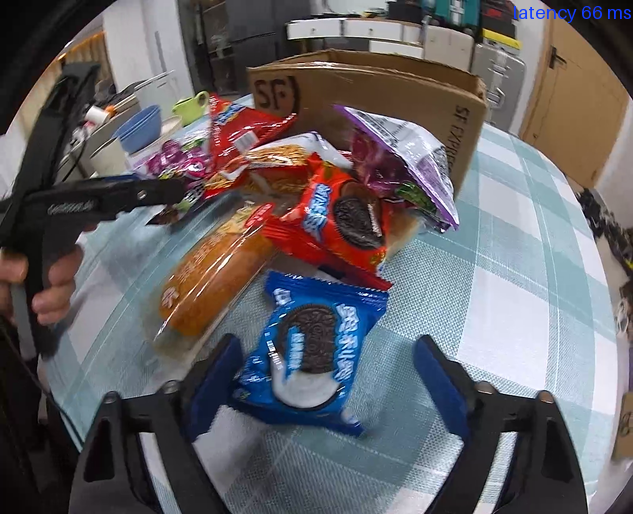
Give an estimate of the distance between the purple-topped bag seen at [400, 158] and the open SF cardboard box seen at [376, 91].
8.2 centimetres.
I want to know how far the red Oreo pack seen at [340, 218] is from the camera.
11.4 centimetres.
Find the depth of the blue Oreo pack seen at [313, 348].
10.1 centimetres.
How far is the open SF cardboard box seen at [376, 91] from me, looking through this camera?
14.8 centimetres.
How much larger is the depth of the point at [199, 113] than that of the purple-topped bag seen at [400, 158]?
55.2 centimetres.
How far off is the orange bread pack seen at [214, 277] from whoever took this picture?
12.1 centimetres.
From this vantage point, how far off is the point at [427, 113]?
14.1 centimetres.
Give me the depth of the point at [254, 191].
16.5 centimetres.
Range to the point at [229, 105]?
17.9 centimetres.
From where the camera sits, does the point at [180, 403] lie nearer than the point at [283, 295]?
Yes.
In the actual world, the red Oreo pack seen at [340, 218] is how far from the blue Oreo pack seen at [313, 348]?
6.2 centimetres.
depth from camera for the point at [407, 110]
14.8 centimetres.
